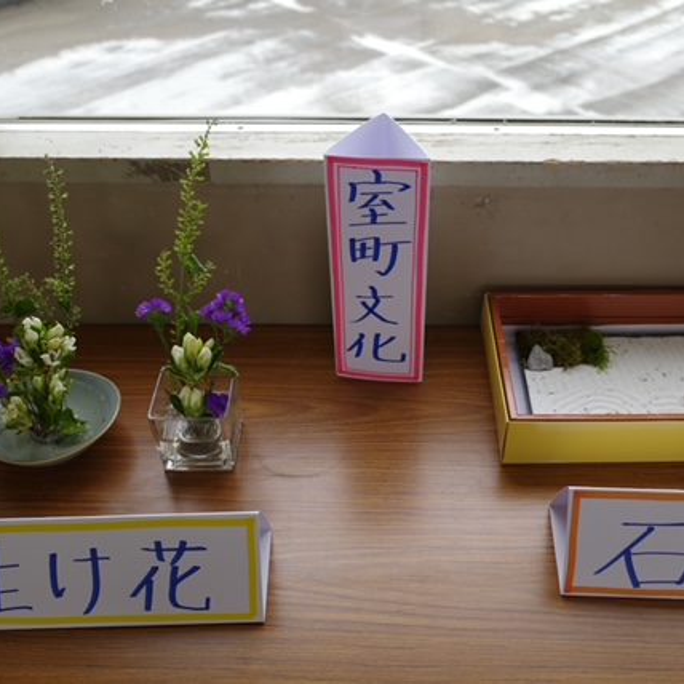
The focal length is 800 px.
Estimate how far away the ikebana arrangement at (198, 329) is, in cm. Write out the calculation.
Opposite edges: (195, 139), (233, 470)
Physical span ≈ 22.9 cm
Apparent span = √((233 − 195)² + (470 − 139)²) = 333 px
Depth = focal length × physical span / apparent span = 800 × 22.9 / 333 = 55.0 cm
